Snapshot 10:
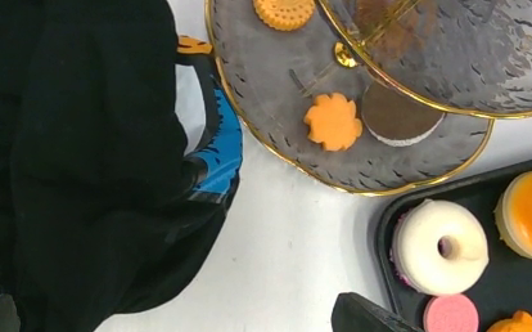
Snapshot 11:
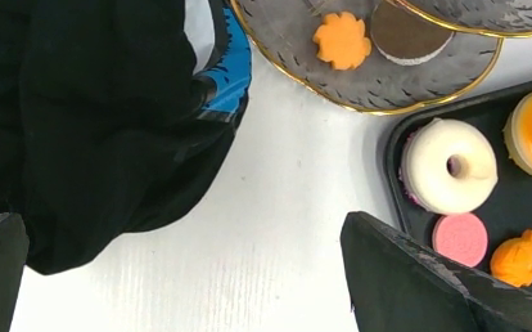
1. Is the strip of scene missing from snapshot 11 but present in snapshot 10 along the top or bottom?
top
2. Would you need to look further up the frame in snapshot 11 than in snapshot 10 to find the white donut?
yes
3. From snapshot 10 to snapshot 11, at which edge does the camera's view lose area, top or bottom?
top
